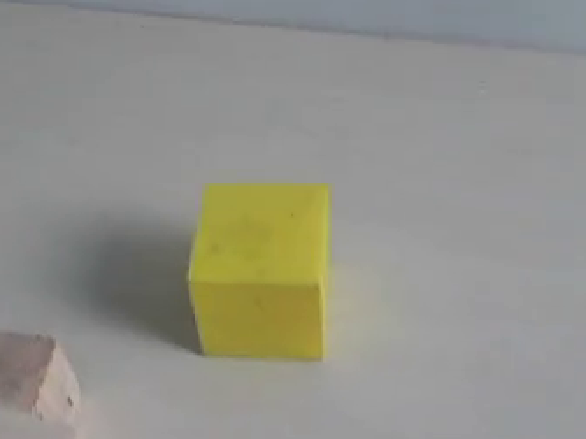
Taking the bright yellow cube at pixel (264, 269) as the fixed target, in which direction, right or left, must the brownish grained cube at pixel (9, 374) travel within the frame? right
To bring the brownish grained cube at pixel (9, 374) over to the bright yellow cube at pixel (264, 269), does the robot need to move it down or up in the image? up
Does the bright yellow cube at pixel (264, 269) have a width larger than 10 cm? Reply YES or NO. NO.
